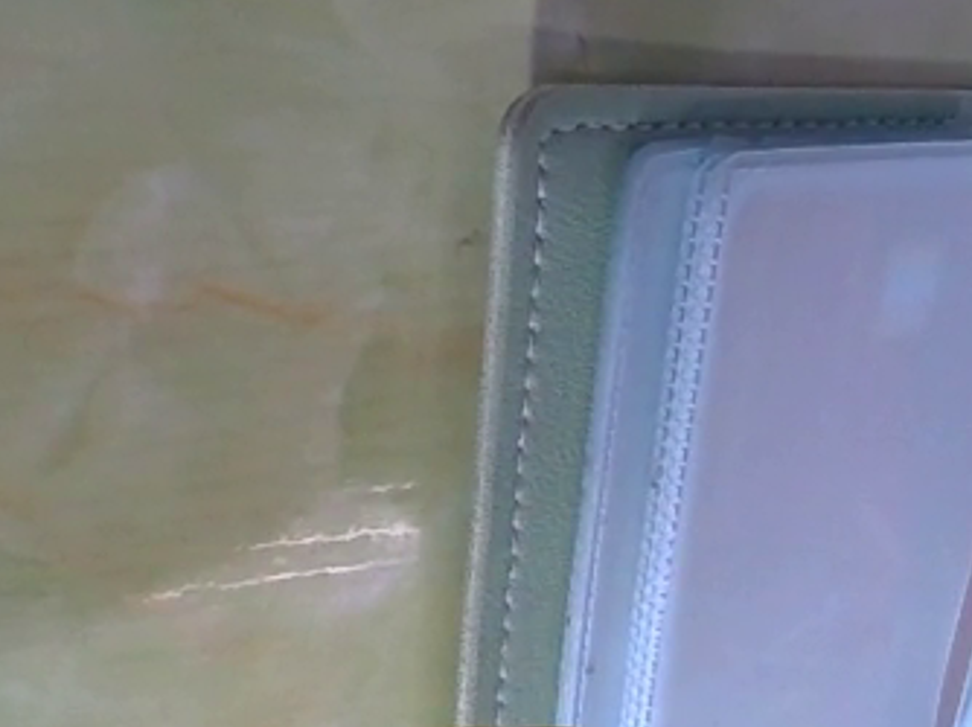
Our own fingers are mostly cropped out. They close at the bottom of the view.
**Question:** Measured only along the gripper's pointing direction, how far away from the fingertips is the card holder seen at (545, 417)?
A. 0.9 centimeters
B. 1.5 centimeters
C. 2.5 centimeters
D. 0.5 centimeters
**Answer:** C.

